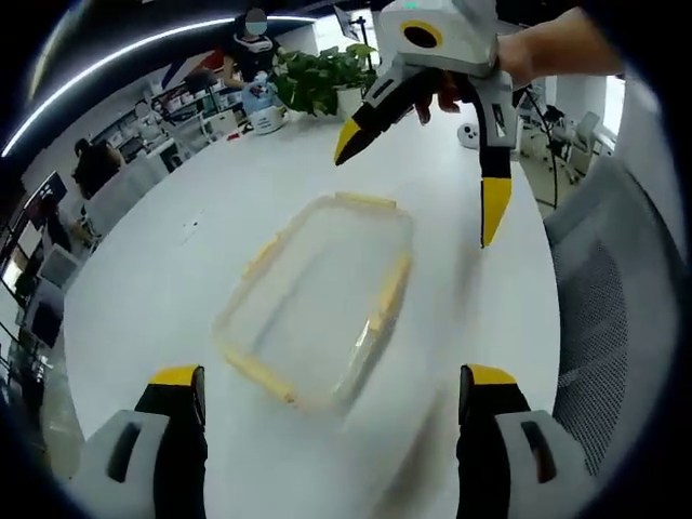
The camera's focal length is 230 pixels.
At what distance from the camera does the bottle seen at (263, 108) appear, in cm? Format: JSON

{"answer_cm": 65.5}

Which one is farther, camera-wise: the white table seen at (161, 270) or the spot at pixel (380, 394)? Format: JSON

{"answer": "white table seen at (161, 270)"}

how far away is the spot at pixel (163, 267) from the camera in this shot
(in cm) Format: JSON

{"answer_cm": 31.4}

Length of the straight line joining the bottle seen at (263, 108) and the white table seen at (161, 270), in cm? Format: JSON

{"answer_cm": 66.4}

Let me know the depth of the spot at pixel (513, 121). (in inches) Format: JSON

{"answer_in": 3.8}

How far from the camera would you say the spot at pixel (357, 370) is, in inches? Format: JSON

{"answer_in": 7.1}

